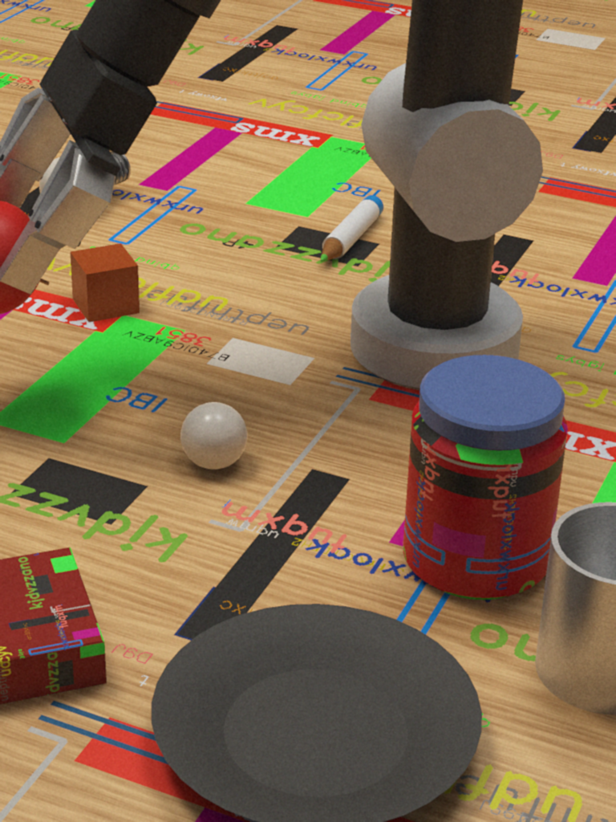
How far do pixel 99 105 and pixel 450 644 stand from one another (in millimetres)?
354

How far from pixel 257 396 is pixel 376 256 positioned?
22.3 centimetres

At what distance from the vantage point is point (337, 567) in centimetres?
90.6

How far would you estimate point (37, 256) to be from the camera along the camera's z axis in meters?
0.946

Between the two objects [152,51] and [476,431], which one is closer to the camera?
[476,431]

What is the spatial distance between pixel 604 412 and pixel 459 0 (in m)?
0.277

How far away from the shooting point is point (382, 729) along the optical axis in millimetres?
791

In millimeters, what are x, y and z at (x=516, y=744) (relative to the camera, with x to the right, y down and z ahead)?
(100, 160, 790)

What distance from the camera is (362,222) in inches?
49.23

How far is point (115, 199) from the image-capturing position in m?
1.308

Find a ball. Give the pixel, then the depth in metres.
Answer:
(213,435), 0.959 metres

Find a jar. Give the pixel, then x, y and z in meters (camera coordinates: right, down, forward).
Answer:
[484, 476], at (0.090, 0.033, 0.836)

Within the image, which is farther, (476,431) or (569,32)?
(569,32)

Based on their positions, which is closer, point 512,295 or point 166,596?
point 166,596

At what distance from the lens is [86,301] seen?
113.0cm

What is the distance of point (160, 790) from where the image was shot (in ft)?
2.487

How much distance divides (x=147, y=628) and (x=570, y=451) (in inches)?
11.96

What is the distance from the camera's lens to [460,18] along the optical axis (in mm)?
960

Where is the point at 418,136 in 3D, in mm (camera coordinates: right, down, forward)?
(66, -165, 986)
